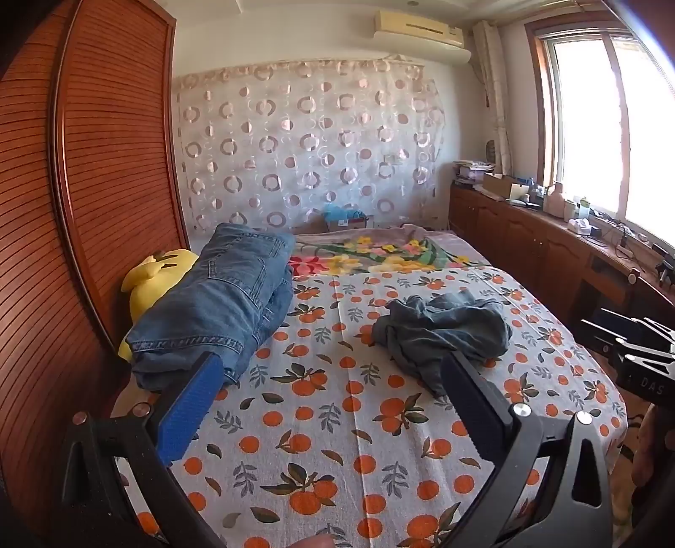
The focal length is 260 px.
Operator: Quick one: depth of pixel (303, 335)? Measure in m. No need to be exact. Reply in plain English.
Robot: Seen from the camera, pixel (303, 335) lies at a depth of 0.37 m.
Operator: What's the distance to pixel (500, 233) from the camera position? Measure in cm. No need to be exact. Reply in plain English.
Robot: Measured from the camera, pixel (500, 233) is 156 cm away.
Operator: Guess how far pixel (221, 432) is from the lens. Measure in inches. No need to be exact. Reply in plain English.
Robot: In camera coordinates, pixel (221, 432) has a depth of 9 in.
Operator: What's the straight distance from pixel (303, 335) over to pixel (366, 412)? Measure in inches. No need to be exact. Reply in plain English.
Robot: The real-world distance between pixel (303, 335) and pixel (366, 412) is approximately 6 in.
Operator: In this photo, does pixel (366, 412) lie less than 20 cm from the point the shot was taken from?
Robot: no
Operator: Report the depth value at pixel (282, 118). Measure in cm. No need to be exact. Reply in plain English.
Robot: Measured from the camera, pixel (282, 118) is 172 cm away.
